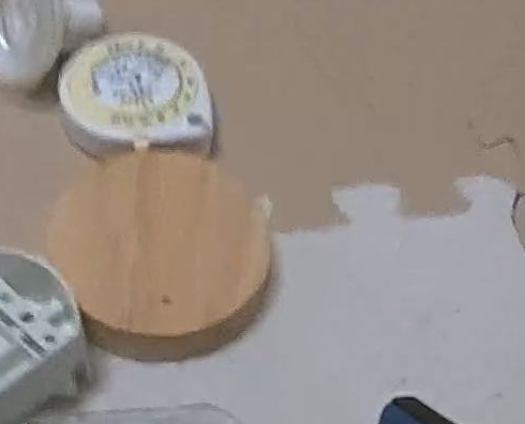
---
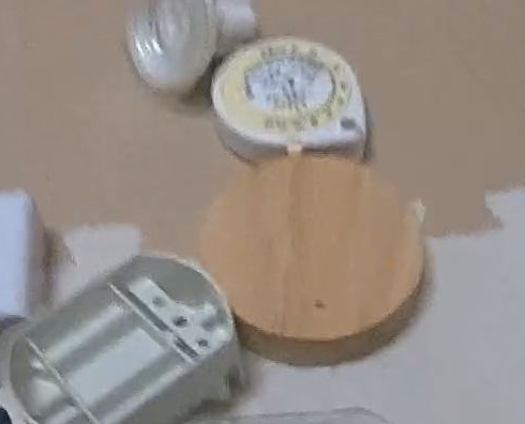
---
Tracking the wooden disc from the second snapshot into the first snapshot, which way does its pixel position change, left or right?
Left
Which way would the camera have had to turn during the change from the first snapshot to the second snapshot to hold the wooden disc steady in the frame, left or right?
Right
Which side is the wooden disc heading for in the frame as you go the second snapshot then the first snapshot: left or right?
Left
